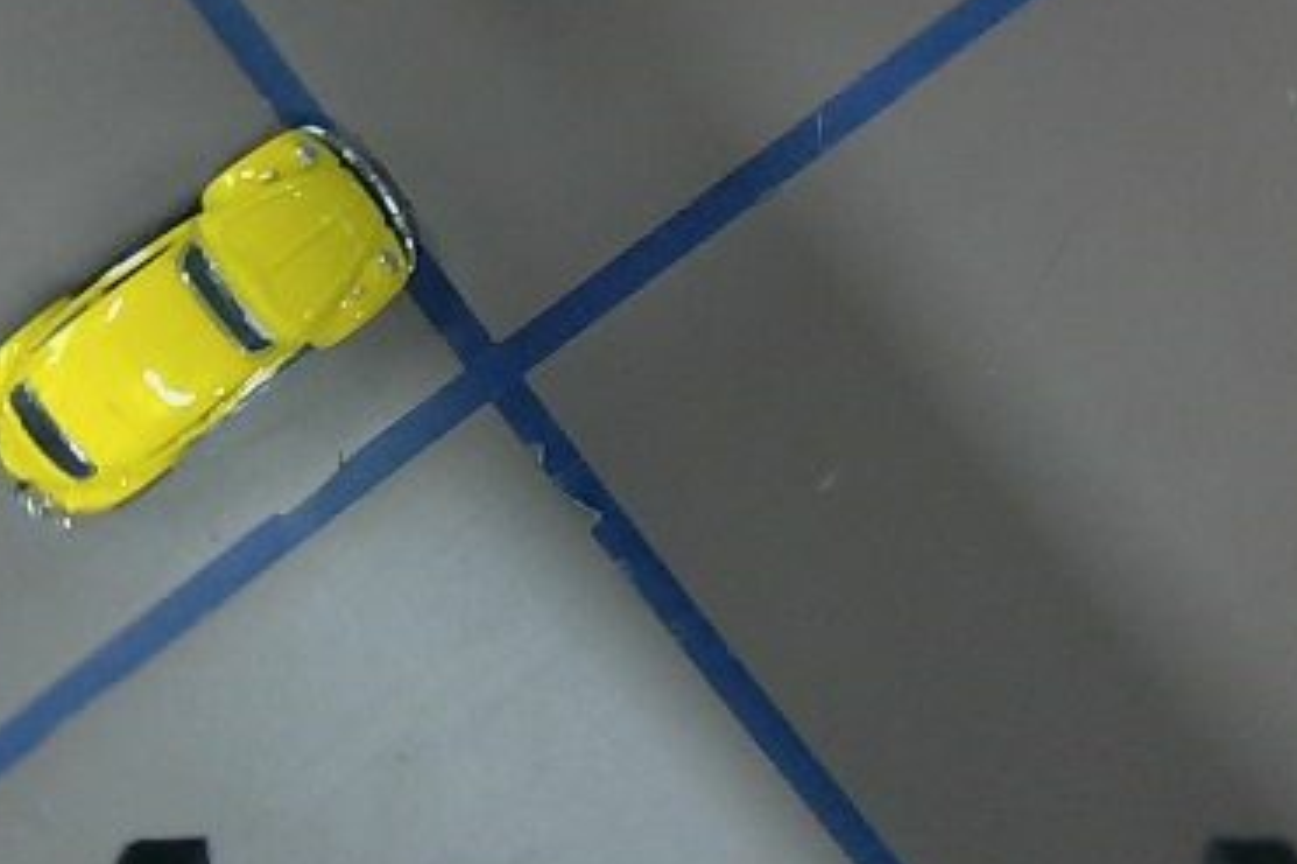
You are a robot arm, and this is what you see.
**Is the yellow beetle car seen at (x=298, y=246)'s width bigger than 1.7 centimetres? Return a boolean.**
True

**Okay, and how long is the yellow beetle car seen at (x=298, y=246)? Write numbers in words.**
Eleven centimetres

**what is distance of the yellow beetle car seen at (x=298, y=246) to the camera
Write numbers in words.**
Thirty-five centimetres

